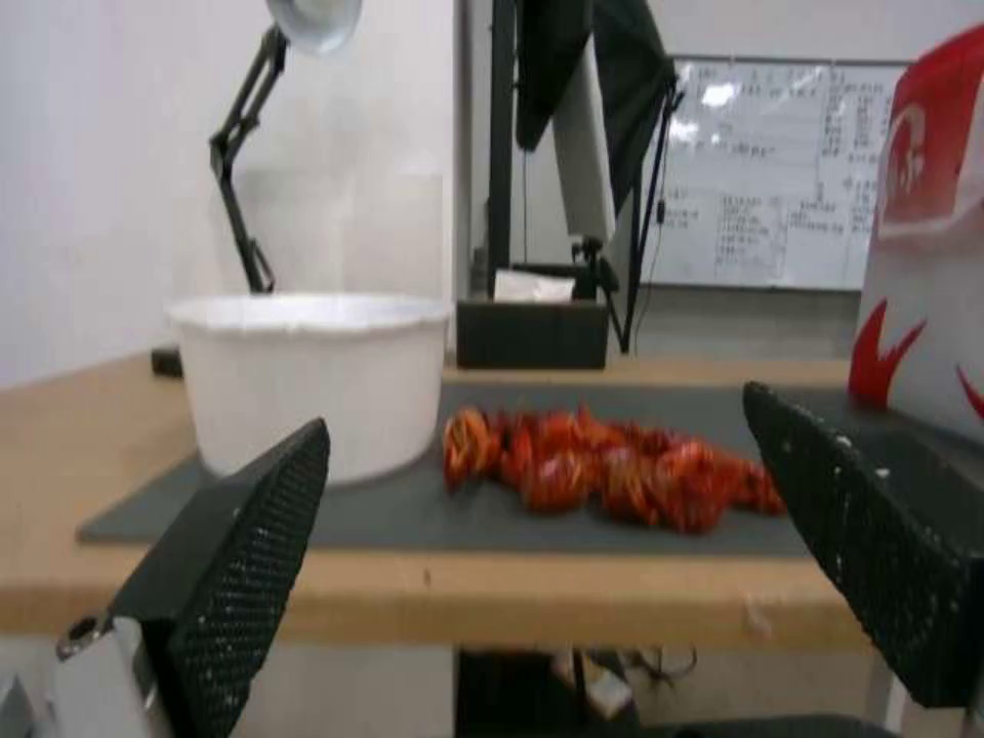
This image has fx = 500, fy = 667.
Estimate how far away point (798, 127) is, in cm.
250.5
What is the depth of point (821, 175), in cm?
253.0
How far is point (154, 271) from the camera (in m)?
0.869
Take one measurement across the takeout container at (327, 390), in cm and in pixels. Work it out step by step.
Actual size ~ 18.7 cm
Edges: (187, 390), (439, 390)
Size in the image = 439 - 187 = 252 px
